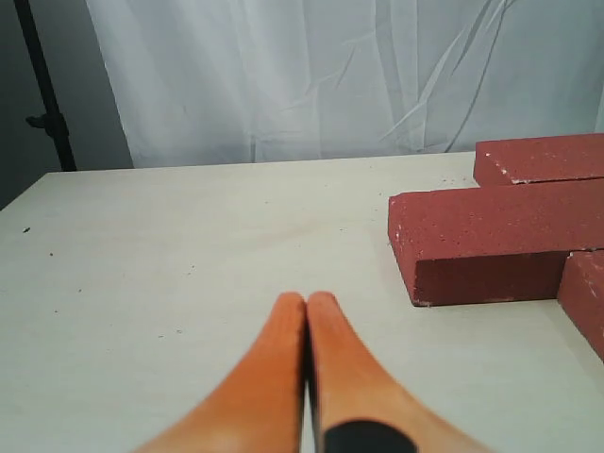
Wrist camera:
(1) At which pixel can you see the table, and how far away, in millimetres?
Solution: (171, 265), 479 mm
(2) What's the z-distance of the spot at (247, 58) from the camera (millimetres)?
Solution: 659 mm or so.
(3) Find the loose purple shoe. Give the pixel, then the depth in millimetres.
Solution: I'd need a view that shows the loose purple shoe, and this one doesn't.
